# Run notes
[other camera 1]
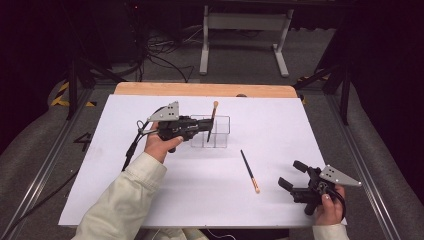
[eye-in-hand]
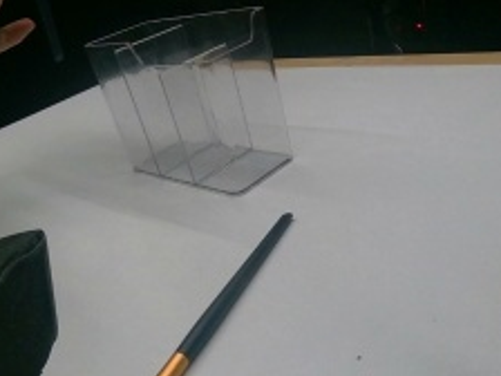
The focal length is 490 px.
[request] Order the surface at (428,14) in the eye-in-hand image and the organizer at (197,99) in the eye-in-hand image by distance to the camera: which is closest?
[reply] The organizer at (197,99) in the eye-in-hand image
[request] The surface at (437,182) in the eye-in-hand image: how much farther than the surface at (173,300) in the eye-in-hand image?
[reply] 4.1 cm
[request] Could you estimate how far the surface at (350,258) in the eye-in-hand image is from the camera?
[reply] 23.0 cm
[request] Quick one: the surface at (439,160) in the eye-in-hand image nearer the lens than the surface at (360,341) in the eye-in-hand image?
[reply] No
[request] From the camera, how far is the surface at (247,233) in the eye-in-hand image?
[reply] 26.8 cm
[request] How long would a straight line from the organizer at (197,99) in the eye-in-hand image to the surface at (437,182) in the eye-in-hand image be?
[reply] 14.4 cm
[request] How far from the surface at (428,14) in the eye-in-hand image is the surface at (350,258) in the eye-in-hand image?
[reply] 190.2 cm
